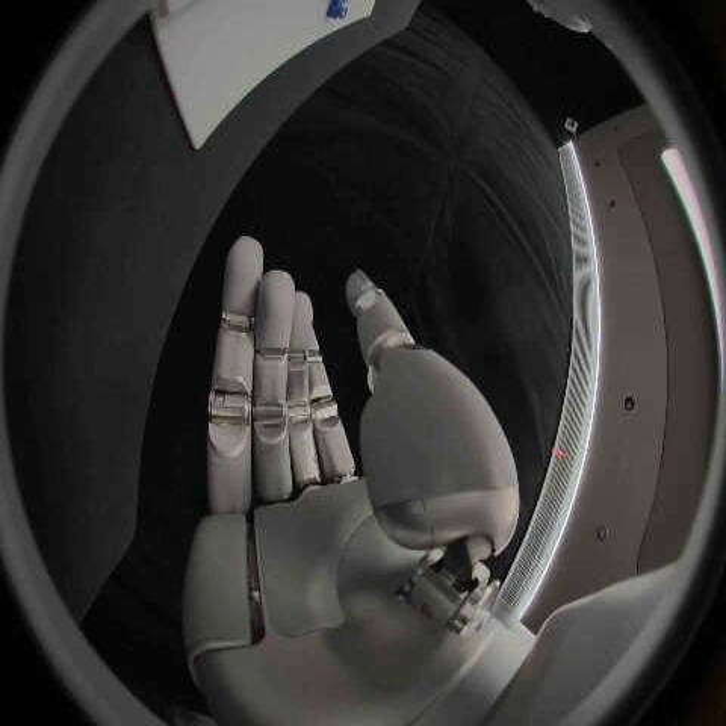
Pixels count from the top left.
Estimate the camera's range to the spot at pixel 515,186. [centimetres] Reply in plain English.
82.6 centimeters.
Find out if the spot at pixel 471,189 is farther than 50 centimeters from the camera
Yep.
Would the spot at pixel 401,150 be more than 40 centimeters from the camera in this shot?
Yep.
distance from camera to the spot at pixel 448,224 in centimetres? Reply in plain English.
About 68.8 centimeters.
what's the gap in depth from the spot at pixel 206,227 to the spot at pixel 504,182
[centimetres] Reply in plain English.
Around 60.9 centimeters deeper.
